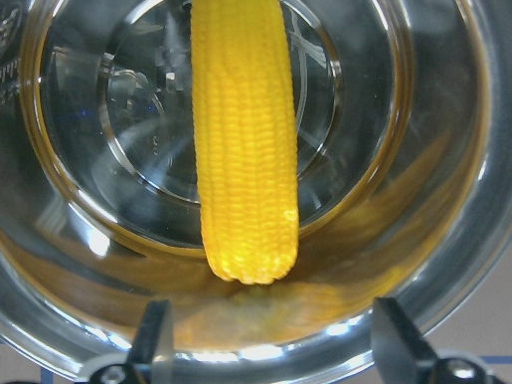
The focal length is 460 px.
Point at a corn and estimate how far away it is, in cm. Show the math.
Pixel: (242, 69)
Endpoints: (193, 102), (292, 96)
Size in the image = √((292 - 193)² + (102 - 96)²) = 99 px
True size ≈ 4.4 cm
Distance = focal length × true size / size in the image = 460 × 4.4 / 99 = 20.4 cm
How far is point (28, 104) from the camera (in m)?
0.23
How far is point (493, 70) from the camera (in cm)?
17.4
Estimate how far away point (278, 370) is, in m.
0.22
